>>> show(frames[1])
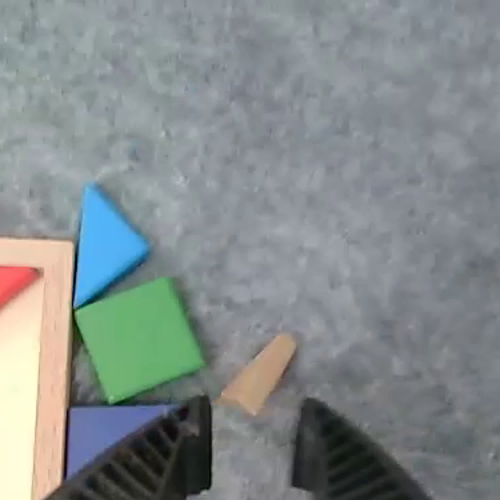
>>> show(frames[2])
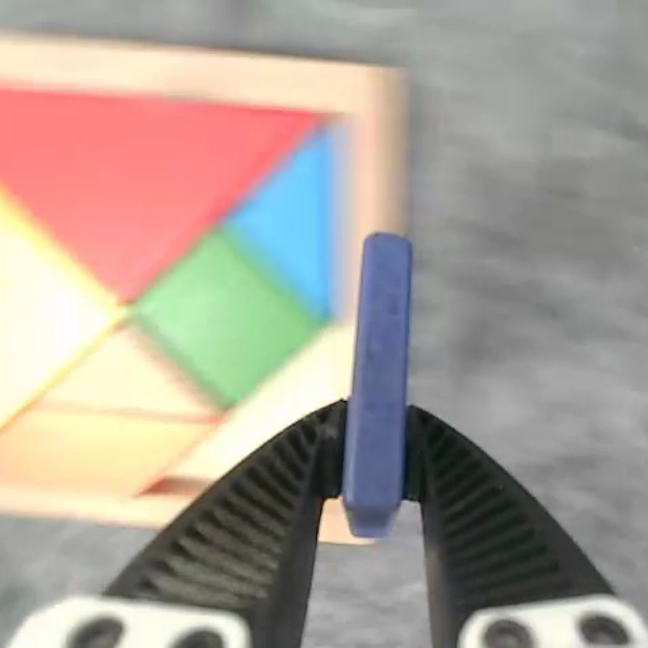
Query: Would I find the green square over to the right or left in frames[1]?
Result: left
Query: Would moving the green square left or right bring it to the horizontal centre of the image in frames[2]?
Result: right
